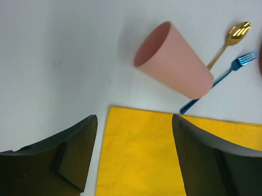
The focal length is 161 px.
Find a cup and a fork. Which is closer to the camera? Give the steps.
Cup: pixel (175, 61), depth ≈ 22.7 cm
Fork: pixel (229, 72), depth ≈ 35.3 cm
Compare the depths: 22.7 < 35.3
Closer: cup
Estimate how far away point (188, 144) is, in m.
0.103
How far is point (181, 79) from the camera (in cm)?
25.0
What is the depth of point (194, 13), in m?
0.314
